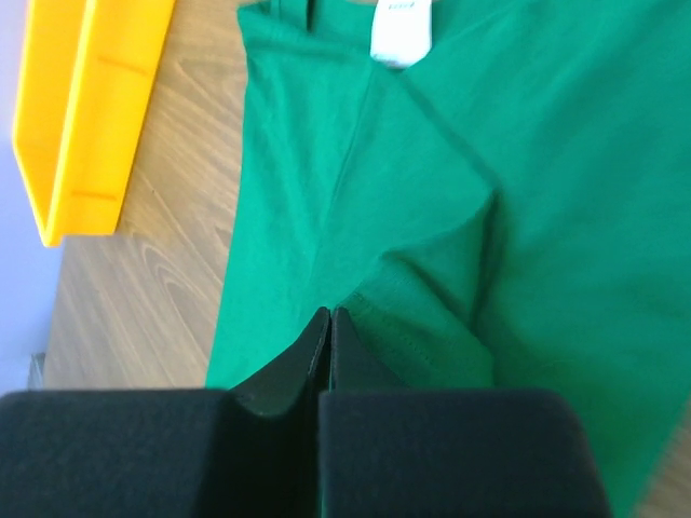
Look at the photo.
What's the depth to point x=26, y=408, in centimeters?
3.4 centimeters

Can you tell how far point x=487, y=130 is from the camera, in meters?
0.155 meters

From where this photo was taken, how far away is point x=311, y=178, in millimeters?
214 millimeters

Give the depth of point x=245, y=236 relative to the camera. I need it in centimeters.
25.6 centimeters

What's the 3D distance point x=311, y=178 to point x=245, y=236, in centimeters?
6.6 centimeters

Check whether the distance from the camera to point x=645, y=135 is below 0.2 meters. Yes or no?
yes

